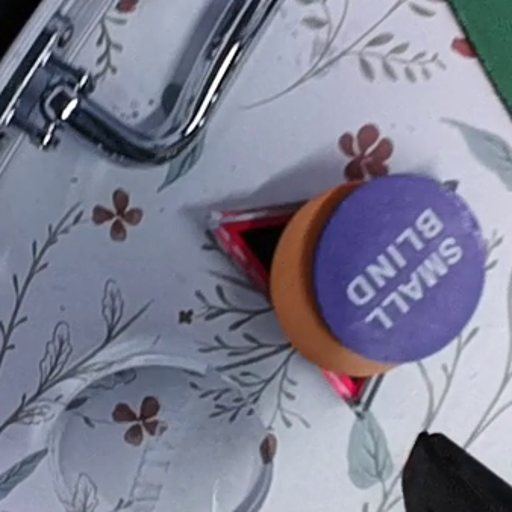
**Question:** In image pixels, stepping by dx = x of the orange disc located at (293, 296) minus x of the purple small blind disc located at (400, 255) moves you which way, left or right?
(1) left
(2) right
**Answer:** 1

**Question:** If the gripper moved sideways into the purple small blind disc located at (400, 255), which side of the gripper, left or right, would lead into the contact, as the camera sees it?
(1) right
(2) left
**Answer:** 1

